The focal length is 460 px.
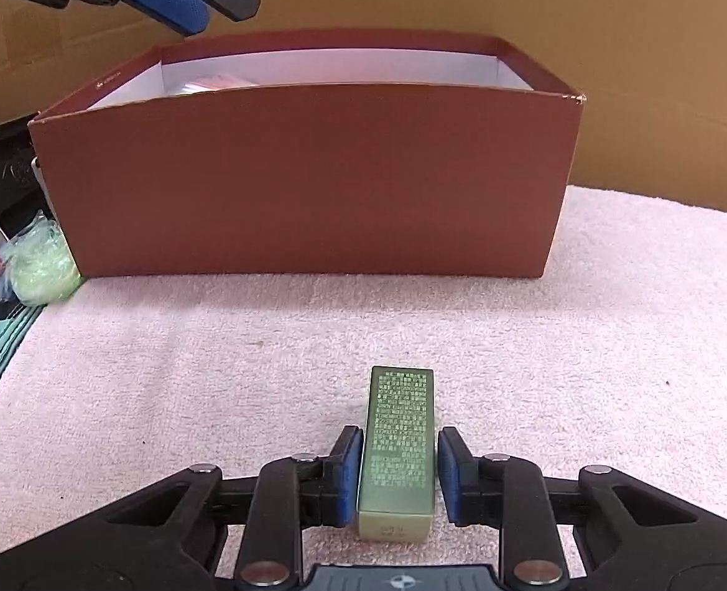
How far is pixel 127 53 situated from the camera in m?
0.323

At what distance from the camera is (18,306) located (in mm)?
238

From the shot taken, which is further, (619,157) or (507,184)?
(619,157)

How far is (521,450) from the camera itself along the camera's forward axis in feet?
0.554

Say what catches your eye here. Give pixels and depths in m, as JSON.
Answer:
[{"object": "pink towel", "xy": [669, 359], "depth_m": 0.206}, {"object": "green box", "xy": [399, 433], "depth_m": 0.122}, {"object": "dark red container", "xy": [303, 172], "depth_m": 0.205}]

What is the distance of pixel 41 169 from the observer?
0.200 metres

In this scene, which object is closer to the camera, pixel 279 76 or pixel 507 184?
pixel 507 184

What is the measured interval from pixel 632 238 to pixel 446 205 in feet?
0.552

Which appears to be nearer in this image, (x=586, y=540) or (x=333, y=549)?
(x=586, y=540)

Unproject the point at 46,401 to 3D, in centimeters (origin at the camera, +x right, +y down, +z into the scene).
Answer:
(-15.0, 4.5, 18.3)

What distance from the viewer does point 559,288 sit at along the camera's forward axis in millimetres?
247

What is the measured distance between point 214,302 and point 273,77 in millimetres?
194

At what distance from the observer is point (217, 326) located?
0.219 metres

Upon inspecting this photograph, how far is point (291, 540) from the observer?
6.5 cm

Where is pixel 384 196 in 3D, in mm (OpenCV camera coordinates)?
(9, -45, 214)

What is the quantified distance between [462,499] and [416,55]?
319 millimetres

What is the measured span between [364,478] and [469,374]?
0.332 ft

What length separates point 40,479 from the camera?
5.97 inches
